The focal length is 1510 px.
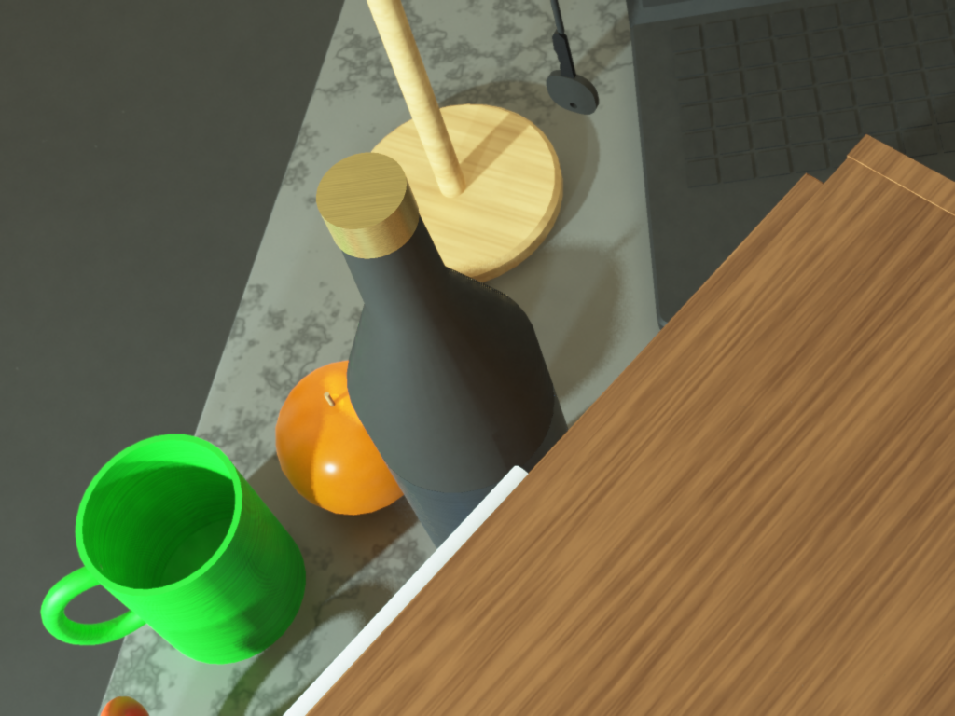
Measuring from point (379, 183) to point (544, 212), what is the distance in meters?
0.34

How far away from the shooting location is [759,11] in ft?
2.81

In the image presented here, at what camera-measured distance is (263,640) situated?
2.402 feet

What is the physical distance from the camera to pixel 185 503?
751 millimetres

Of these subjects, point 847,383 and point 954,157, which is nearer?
point 847,383

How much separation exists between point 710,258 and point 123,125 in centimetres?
123.6

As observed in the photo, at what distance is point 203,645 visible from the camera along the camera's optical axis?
71.7 centimetres

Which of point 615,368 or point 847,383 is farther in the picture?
point 615,368

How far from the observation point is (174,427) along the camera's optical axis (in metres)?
1.63

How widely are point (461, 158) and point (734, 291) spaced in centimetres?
43.8

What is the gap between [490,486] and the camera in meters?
0.59

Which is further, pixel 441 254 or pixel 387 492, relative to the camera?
pixel 441 254

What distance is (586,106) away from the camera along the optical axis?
27.64 inches

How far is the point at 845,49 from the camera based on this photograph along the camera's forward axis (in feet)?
2.73

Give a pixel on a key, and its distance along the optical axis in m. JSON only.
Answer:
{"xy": [570, 83], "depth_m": 0.692}

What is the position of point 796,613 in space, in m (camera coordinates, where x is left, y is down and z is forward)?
(-0.080, 0.064, 0.377)

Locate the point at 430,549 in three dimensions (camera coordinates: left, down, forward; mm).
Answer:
(23, 95, 748)

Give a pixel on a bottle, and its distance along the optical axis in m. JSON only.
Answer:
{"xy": [434, 353], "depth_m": 0.535}

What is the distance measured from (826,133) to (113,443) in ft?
3.39
